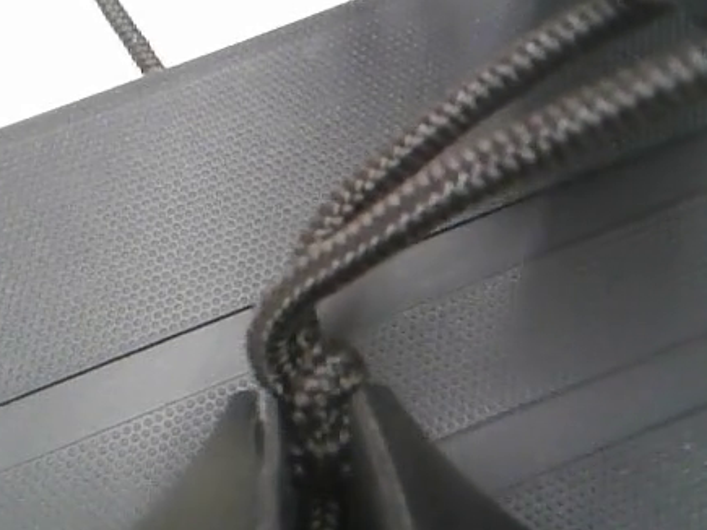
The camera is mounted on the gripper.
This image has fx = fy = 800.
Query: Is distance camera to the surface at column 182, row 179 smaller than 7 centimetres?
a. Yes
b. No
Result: b
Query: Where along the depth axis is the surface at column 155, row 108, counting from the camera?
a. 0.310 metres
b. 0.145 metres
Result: b
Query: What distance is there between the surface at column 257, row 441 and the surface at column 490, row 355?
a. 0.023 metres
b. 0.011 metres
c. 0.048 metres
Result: c
